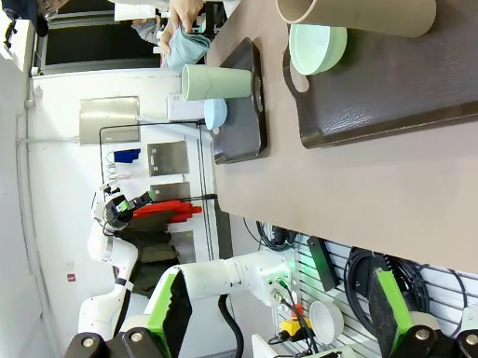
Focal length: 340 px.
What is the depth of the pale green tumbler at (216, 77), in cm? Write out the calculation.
True span ≈ 7.2 cm
Opposite edges: (216, 67), (216, 98)
Span in pixels = 98 − 67 = 31 px
Distance from the camera = focal length × true span ÷ span in pixels = 340 × 7.2 ÷ 31 = 79.0 cm
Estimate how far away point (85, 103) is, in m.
3.71
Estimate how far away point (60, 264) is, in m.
3.58
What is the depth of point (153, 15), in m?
2.85
